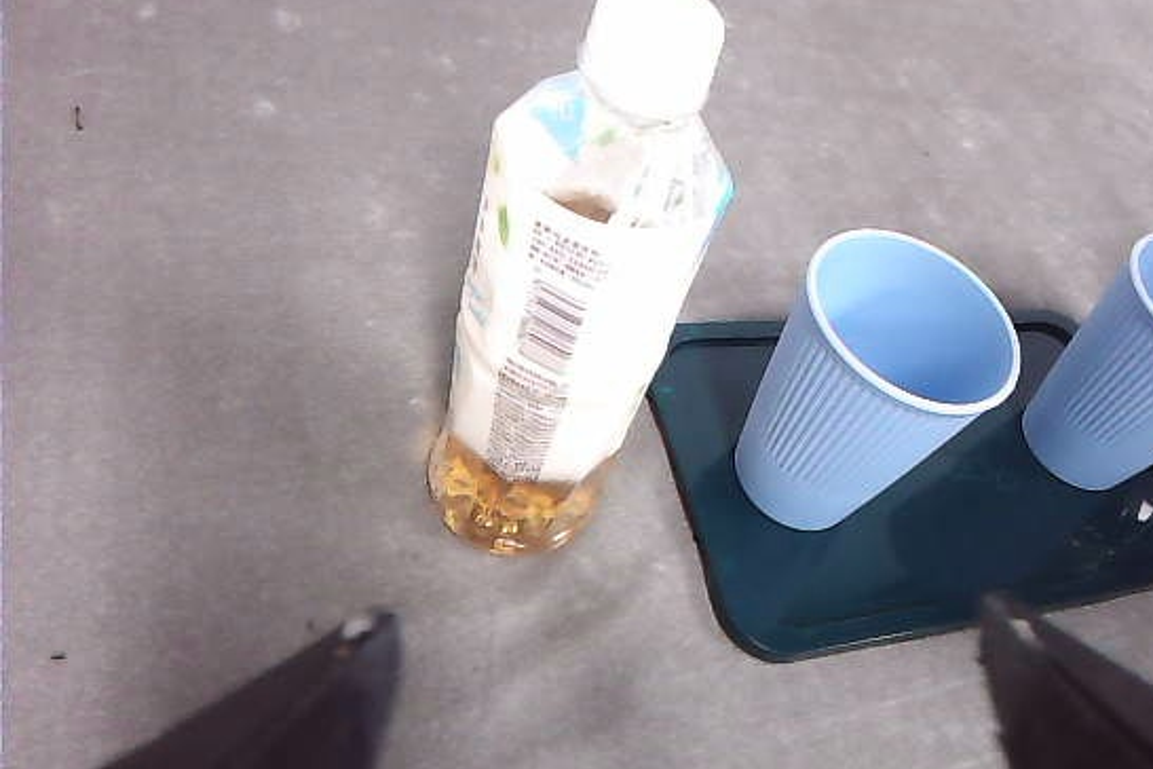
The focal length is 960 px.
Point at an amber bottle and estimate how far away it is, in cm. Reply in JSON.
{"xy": [575, 324], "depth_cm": 25.4}
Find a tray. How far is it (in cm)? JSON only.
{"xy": [930, 565], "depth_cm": 40.7}
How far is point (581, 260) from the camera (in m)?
0.237
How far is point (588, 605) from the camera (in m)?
0.354
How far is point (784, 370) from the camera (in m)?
0.353
